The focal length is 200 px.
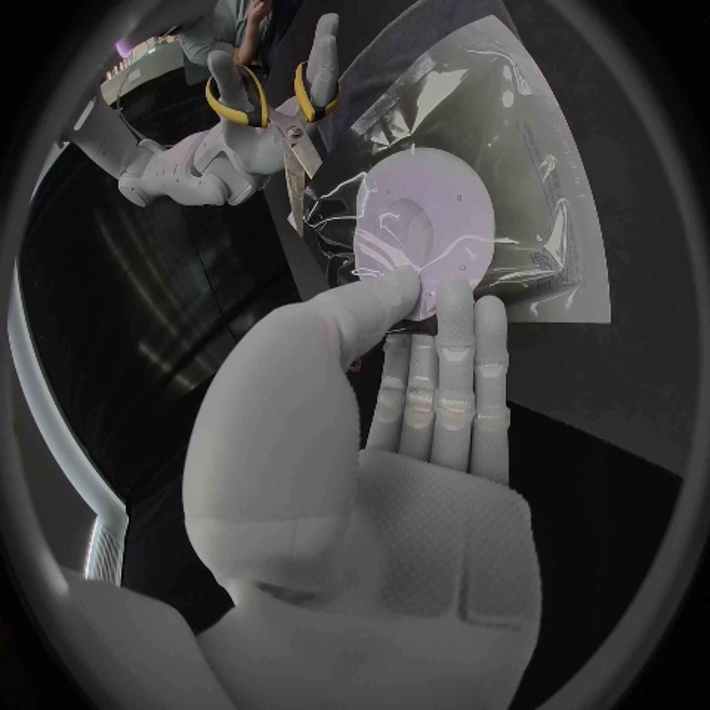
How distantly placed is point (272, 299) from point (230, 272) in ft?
0.919

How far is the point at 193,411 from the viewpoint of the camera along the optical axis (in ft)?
3.309

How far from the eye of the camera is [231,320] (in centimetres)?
98.6

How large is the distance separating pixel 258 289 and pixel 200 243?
38.0cm

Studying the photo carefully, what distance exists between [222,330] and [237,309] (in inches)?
5.15

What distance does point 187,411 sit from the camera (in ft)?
3.220

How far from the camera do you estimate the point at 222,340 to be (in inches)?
39.13

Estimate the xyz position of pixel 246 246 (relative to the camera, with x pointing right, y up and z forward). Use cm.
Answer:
(-59.0, 46.6, 89.8)

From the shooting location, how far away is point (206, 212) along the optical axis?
0.717 meters

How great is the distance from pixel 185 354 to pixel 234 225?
24.85 inches

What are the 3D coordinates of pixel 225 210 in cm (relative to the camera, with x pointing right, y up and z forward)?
(-67.2, 59.3, 77.9)

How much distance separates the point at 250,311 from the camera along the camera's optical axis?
3.400 ft

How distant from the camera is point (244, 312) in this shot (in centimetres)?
101.8

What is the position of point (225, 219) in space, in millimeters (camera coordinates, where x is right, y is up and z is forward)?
(-672, 557, 792)

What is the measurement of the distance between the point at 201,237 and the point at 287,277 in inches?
20.35

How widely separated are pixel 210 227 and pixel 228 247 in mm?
131

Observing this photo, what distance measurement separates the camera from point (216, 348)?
98.8cm

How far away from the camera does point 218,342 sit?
0.979 m
